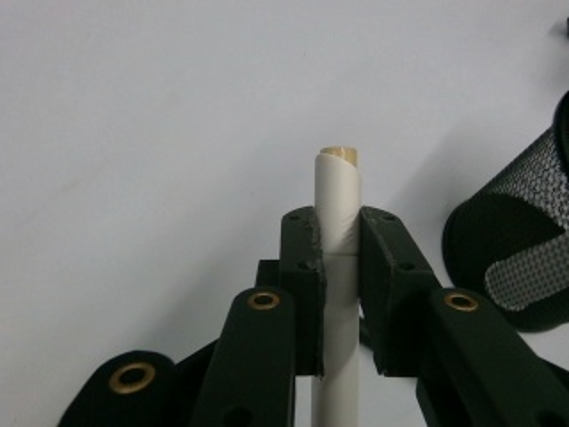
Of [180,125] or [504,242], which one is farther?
[180,125]

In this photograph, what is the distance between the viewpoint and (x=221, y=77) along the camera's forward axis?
0.257 metres

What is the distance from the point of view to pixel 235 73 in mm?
260

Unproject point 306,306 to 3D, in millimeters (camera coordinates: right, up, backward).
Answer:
(5, -19, -77)

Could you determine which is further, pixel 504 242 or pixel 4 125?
pixel 4 125

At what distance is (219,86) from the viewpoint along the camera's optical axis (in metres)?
0.253

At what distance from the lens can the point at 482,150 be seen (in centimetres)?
25.3

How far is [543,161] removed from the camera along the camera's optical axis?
144 mm

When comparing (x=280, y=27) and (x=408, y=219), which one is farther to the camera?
(x=280, y=27)

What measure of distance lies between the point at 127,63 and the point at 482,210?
0.233 meters

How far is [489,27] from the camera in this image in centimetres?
31.3

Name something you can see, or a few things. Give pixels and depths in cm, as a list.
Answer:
- white pen (336,233): 10.0 cm

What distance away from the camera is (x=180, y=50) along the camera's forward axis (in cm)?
26.4

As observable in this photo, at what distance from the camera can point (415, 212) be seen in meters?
0.225

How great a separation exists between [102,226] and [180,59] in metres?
0.126

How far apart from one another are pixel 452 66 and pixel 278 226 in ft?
0.632

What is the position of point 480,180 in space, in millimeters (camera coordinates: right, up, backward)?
(127, 21, -241)
